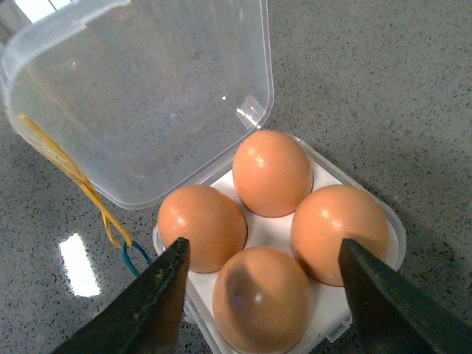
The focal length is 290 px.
[INFO] the egg at <258, 302> distance to camera: 10.7 centimetres
